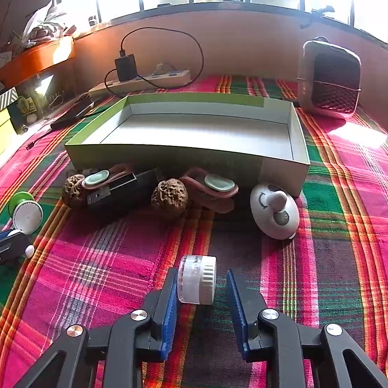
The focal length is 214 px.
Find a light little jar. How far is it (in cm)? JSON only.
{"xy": [197, 280], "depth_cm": 10.8}
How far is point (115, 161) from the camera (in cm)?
18.9
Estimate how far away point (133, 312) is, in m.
0.078
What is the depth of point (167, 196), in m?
0.146
